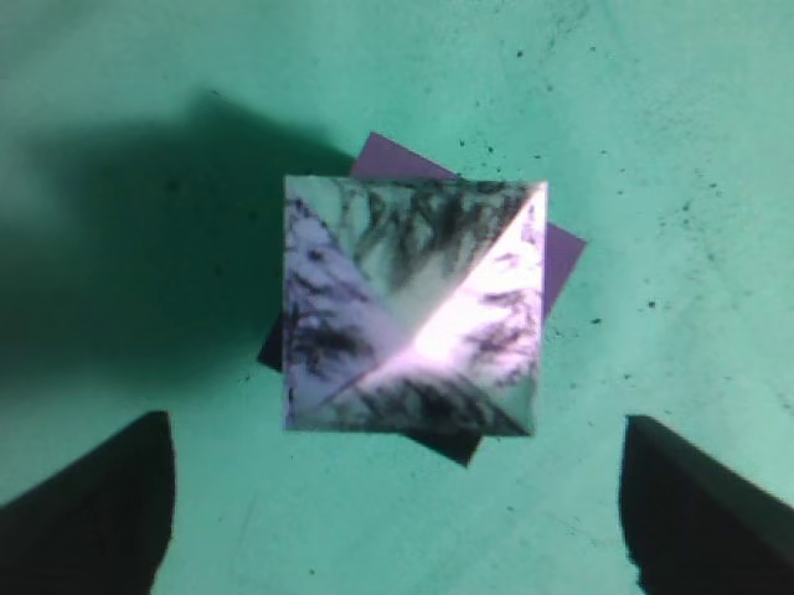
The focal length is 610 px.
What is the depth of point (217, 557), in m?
0.21
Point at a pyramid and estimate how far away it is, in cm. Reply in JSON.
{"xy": [416, 304], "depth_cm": 11.8}
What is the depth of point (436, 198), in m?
0.12
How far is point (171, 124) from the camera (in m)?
0.21
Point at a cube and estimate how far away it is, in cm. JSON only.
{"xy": [565, 254], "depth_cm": 14.7}
